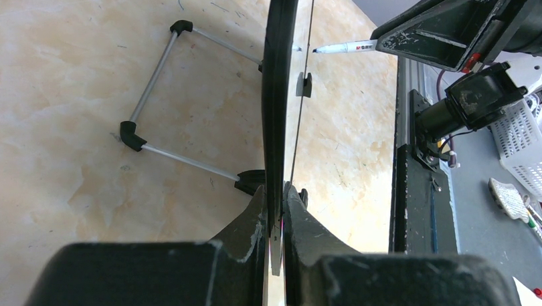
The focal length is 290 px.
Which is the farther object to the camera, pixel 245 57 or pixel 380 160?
pixel 380 160

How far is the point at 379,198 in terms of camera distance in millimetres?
383

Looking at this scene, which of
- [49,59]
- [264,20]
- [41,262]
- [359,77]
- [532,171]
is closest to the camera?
[41,262]

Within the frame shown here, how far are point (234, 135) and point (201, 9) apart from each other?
16.4 centimetres

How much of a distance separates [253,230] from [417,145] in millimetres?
481

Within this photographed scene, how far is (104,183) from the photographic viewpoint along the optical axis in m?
0.202

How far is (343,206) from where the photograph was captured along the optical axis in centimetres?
33.4

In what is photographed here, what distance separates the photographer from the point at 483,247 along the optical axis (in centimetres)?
48.9

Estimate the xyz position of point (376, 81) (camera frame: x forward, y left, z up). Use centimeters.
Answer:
(53.7, -19.7, 13.3)

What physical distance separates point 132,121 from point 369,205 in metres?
0.286

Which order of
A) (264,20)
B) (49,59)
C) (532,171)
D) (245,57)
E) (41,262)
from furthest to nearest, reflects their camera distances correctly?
1. (532,171)
2. (264,20)
3. (245,57)
4. (49,59)
5. (41,262)

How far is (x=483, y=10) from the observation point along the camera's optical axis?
0.238 metres

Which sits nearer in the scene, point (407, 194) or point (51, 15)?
point (51, 15)

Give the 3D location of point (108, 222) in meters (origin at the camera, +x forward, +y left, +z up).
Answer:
(0.194, 0.109, -0.046)

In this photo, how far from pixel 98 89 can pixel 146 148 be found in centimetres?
6.0

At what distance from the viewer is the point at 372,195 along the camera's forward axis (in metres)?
0.375

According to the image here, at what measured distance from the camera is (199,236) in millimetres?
224

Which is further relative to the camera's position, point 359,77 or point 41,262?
point 359,77

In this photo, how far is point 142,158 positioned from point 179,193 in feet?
0.129

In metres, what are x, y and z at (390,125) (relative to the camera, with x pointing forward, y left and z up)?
(0.490, -0.204, 0.046)

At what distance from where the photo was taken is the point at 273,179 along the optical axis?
95 millimetres

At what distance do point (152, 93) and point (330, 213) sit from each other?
0.708 feet

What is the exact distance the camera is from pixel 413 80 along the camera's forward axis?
64.6 cm
